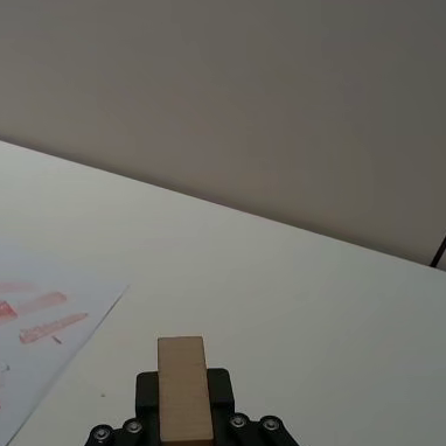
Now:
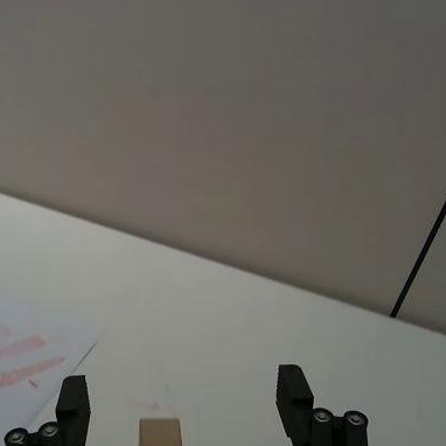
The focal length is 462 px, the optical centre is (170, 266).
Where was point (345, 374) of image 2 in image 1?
[382, 327]
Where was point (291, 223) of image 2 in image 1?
[324, 168]
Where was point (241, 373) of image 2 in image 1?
[272, 327]
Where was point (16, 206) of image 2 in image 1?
[33, 157]
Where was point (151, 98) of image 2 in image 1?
[171, 34]
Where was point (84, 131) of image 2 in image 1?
[101, 74]
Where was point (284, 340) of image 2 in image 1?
[316, 292]
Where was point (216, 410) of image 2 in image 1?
[247, 365]
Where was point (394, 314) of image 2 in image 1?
[434, 264]
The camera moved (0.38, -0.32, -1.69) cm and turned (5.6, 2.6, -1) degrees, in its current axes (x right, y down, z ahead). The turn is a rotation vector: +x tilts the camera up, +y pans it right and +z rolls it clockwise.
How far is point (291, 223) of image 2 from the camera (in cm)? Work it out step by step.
In image 1: (324, 168)
Lens distortion: small
Without the rotation = (324, 168) rotated by (-5.6, -2.6, 1) degrees = (300, 218)
Disparity in x = 300 - 291 = 9 px, too small to triangulate
Depth by eye ≈ 38.8 cm
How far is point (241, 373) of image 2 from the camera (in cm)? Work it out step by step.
In image 1: (272, 327)
Lens distortion: small
Without the rotation = (272, 327) rotated by (-5.6, -2.6, 1) degrees = (250, 375)
Disparity in x = 250 - 241 = 9 px, too small to triangulate
Depth by eye ≈ 31.3 cm
